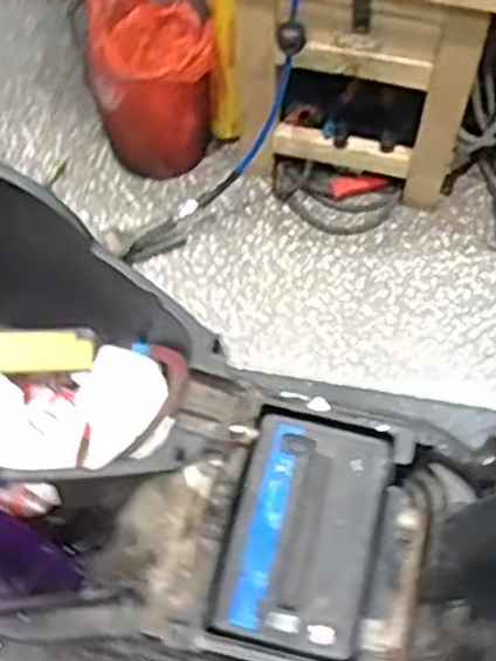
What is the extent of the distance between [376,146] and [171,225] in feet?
1.448

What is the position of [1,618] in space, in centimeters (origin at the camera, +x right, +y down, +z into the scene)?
(-27.9, 32.4, 86.2)

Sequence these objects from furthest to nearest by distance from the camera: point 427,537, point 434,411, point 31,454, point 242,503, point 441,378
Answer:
point 441,378
point 434,411
point 427,537
point 242,503
point 31,454

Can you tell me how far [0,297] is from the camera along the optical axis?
2.921ft

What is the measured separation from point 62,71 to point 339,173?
2.204ft

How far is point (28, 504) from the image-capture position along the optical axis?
77.4cm

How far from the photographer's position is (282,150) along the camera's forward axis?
168.6 centimetres

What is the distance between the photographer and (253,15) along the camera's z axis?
1415 mm

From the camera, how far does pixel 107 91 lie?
164.3 centimetres

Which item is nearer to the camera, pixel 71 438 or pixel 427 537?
pixel 71 438

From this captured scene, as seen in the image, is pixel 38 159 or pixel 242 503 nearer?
pixel 242 503

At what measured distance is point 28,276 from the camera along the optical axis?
843mm

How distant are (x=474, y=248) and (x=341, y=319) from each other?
0.318 meters

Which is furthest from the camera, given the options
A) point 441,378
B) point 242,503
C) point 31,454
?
point 441,378

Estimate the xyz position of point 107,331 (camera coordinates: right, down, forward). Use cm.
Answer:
(-15.1, 0.3, 86.4)

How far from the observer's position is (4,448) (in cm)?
81.9

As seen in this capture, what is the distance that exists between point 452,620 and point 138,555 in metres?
0.439

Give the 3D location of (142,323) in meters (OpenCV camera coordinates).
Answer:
(-0.107, -0.005, 0.817)

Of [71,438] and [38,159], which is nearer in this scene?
[71,438]

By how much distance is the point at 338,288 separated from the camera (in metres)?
1.687

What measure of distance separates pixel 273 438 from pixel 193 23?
0.860m

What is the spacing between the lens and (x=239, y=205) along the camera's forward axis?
1.754 m

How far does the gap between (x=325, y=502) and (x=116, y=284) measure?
0.399 m
